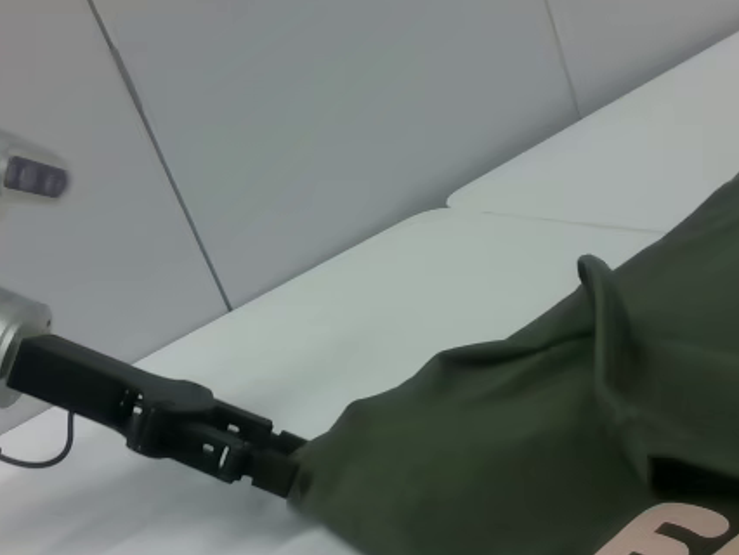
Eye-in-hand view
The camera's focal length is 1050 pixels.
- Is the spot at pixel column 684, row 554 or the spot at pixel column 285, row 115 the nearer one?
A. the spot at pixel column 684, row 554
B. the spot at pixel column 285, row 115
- A
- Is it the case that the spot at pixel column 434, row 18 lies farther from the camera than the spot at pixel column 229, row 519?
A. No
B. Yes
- B
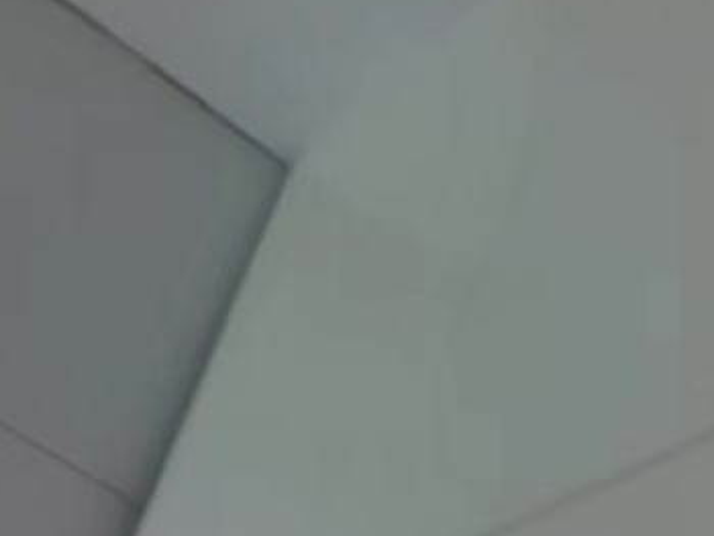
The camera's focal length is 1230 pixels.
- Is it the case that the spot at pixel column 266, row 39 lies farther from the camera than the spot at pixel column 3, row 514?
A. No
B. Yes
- B
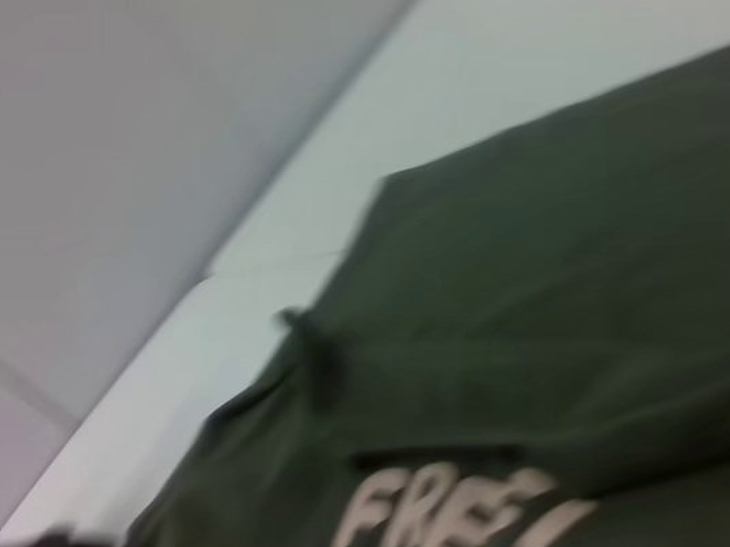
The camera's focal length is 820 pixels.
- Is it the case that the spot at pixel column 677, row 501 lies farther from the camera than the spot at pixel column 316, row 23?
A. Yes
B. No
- B
